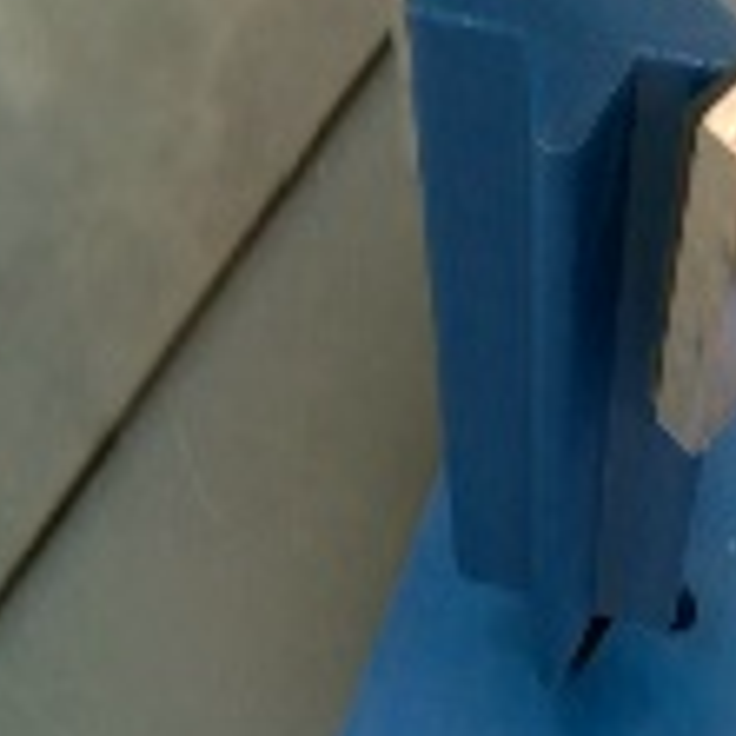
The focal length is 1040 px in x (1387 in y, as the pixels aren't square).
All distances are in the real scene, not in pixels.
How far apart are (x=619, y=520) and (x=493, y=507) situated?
0.068 ft

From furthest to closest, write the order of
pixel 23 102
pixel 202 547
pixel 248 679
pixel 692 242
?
pixel 23 102 > pixel 202 547 > pixel 248 679 > pixel 692 242

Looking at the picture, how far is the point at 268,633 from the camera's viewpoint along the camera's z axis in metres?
0.296

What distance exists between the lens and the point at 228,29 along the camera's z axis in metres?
0.365

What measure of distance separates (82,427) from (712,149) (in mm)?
263

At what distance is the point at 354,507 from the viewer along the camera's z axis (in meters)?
0.307

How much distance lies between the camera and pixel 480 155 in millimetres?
134

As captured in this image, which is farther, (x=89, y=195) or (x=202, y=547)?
(x=89, y=195)

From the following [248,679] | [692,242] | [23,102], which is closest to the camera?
[692,242]

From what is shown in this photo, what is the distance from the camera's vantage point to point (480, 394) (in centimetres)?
15.6

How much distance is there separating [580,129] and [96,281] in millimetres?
250

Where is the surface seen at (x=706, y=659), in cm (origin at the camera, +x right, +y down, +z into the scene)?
(6.9, 4.5, 20.4)

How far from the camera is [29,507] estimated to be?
328 mm

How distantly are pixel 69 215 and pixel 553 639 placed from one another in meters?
0.216

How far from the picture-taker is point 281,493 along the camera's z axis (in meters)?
0.317

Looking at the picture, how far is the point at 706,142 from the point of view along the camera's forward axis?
0.351 ft

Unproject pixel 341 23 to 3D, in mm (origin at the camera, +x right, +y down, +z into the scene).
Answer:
(-8, -92, 382)

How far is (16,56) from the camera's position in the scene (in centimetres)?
33.6

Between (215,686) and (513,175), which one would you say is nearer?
(513,175)

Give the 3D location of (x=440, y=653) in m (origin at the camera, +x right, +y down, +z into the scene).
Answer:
(0.016, 0.046, 0.222)

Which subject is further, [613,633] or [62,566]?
[62,566]

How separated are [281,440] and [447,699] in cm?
12.2

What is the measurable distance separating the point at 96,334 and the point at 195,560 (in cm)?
6.6
